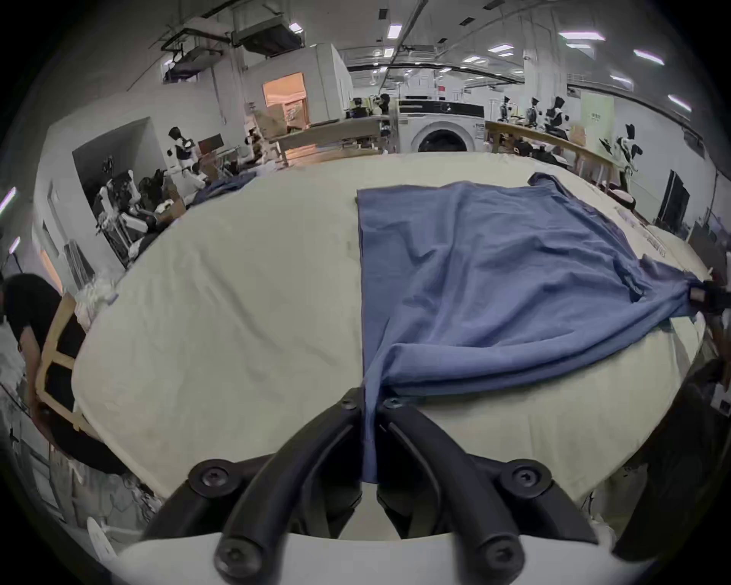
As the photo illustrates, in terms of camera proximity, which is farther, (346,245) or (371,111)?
(371,111)

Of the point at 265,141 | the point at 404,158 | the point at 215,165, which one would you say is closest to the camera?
the point at 404,158

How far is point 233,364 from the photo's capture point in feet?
0.63

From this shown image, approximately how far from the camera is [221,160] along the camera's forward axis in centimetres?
303.7

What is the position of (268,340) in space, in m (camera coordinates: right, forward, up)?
(-0.102, 0.211, -0.050)

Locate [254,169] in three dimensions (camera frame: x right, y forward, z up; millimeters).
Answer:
(-1833, 2903, 2046)

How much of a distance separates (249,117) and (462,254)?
6566 millimetres

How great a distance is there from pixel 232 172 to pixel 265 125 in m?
2.98

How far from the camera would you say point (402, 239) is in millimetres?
287

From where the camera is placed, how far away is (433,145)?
117.0 cm

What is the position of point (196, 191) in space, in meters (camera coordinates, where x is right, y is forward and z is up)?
(-2.726, 2.534, 1.630)

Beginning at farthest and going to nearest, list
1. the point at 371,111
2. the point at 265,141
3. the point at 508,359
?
the point at 371,111
the point at 265,141
the point at 508,359

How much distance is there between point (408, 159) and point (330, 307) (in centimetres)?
74.4

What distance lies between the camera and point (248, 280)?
0.29 metres

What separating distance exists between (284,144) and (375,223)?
1.45m

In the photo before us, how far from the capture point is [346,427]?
0.243ft

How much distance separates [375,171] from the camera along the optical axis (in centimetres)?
61.1

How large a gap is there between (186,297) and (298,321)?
0.764 feet

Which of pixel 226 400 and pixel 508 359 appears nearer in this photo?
pixel 508 359

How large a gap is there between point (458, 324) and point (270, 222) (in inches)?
16.08

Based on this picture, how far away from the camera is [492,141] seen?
3.711 feet

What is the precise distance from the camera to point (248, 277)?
0.962ft

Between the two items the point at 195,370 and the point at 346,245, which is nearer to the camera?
the point at 195,370
